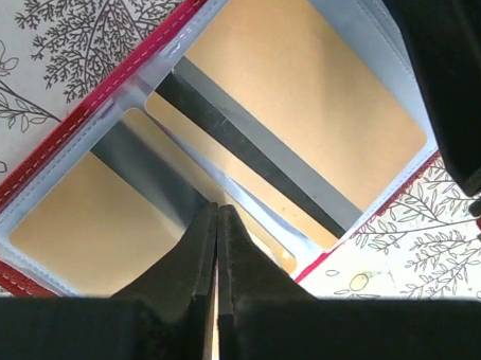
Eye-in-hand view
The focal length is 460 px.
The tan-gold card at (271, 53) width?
3.7 centimetres.
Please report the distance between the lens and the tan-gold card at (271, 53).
14.2 centimetres.
